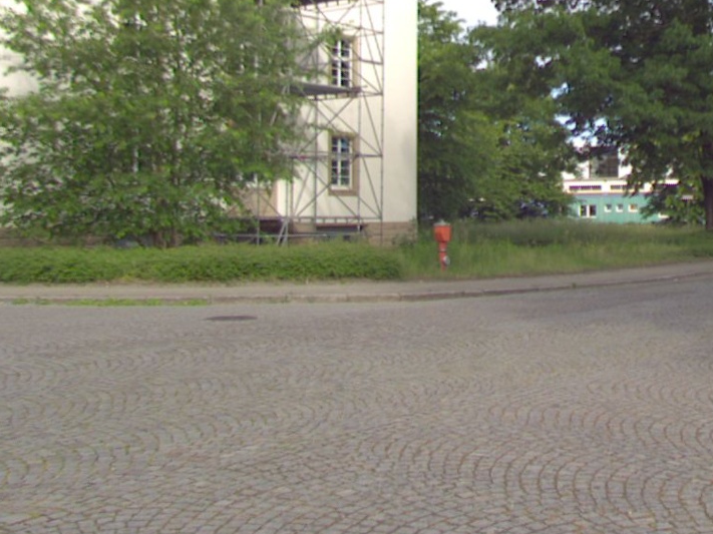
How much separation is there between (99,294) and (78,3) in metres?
7.94

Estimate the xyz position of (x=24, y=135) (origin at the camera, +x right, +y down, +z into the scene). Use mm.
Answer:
(-7135, -2851, 23162)

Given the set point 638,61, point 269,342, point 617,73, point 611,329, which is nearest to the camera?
point 269,342

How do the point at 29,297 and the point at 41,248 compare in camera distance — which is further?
the point at 41,248

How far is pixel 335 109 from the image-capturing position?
3609 cm

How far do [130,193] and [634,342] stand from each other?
46.1 ft

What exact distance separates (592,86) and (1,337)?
19.6 metres

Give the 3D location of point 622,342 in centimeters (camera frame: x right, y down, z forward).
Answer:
(310, 86, 1143)

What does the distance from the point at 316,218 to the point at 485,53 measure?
8159mm

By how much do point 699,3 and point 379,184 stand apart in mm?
13520

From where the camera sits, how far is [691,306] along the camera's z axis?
15.6 meters

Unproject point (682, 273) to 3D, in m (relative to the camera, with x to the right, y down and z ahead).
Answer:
(8.62, 0.20, 25.66)

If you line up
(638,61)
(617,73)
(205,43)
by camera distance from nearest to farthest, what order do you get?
(205,43) < (617,73) < (638,61)

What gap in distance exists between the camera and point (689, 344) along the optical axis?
36.4 feet

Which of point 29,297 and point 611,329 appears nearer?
point 611,329

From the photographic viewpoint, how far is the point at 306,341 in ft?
39.1

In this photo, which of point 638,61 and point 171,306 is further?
point 638,61

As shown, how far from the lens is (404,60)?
127ft

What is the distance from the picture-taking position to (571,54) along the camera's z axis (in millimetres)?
26799

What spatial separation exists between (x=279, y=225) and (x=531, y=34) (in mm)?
10565

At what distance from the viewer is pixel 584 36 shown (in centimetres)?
2650

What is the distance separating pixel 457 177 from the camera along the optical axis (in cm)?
4932

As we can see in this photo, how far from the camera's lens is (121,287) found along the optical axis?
21.0 m
